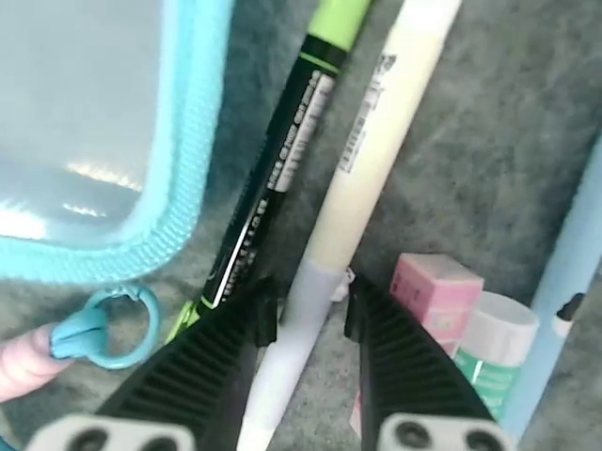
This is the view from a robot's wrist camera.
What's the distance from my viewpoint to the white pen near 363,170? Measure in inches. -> 4.0
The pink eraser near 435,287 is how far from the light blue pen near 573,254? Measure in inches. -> 1.6
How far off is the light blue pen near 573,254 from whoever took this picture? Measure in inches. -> 4.4
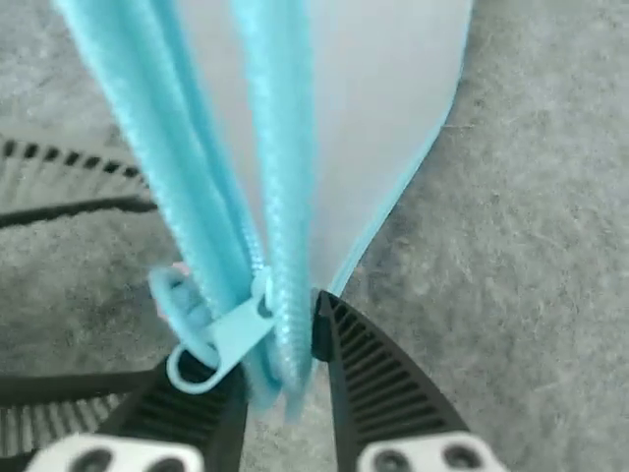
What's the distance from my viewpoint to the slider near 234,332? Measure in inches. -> 3.9
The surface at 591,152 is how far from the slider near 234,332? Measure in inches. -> 9.8
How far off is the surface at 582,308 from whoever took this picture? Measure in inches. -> 10.0
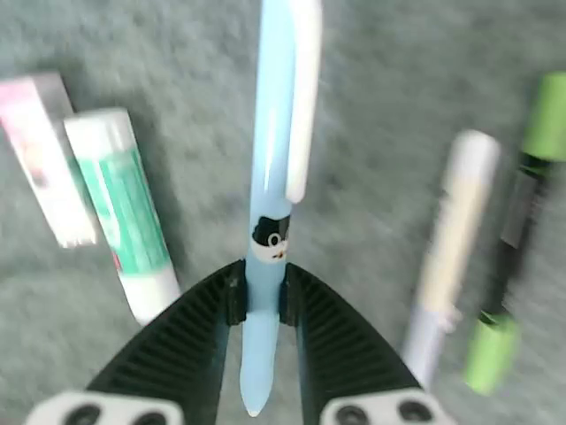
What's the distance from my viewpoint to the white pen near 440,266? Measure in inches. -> 6.3
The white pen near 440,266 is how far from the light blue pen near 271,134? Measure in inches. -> 3.7
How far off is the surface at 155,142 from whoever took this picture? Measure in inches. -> 5.8
